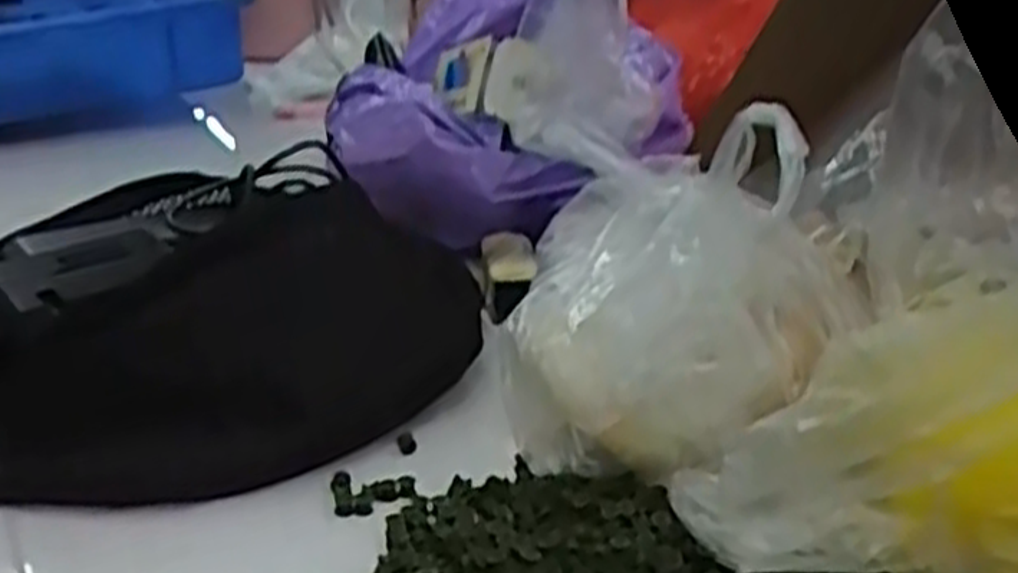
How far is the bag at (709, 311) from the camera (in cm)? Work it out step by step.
Opposite edges: (575, 130), (578, 472)
Physical size ~ 14.1 cm
Size in pixels = sqrt((578 - 575)**2 + (472 - 130)**2) = 342 px
Focal length ~ 1110 px
Distance = focal length * physical size / size in pixels = 1110 * 14.1 / 342 = 45.8 cm
